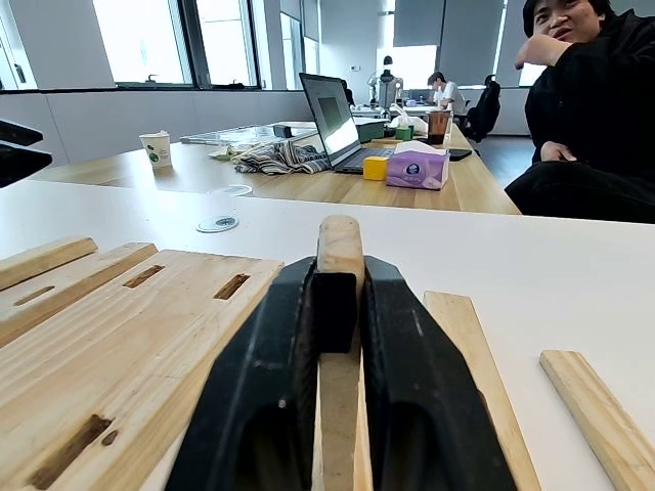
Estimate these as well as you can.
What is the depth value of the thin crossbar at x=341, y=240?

The camera sees the thin crossbar at x=341, y=240 at a depth of 3.6 inches.

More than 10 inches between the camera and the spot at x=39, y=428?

No.

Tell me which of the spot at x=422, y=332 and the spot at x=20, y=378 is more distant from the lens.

Of the spot at x=422, y=332 and the spot at x=20, y=378, the more distant from the viewpoint is the spot at x=20, y=378.

